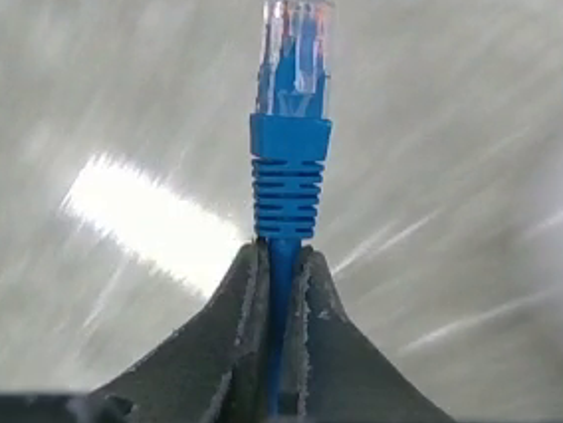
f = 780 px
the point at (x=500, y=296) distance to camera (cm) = 33.1
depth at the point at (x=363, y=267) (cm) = 32.9
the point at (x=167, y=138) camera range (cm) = 33.3
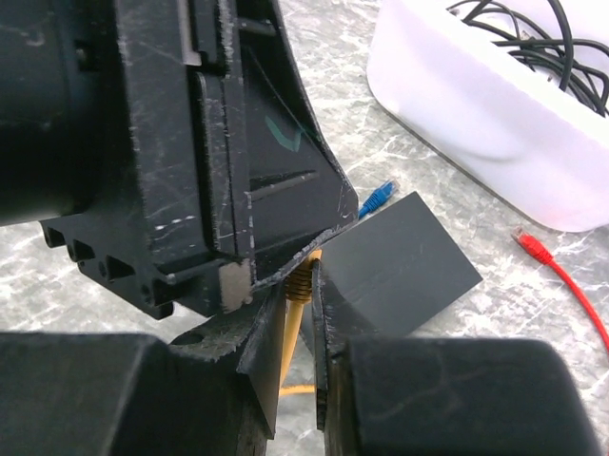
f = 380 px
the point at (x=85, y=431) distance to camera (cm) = 2.9
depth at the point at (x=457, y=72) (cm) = 28.7
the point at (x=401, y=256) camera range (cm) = 32.4
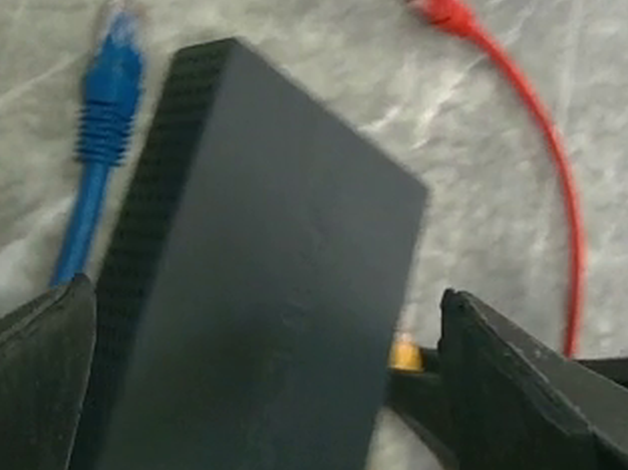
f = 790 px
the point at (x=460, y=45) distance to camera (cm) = 32.9
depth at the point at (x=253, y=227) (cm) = 20.6
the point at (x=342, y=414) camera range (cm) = 23.5
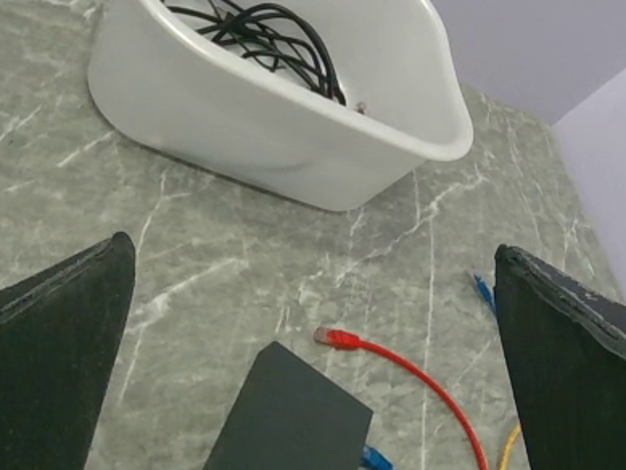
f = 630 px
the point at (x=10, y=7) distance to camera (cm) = 53.1
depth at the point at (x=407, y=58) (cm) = 67.8
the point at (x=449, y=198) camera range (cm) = 77.6
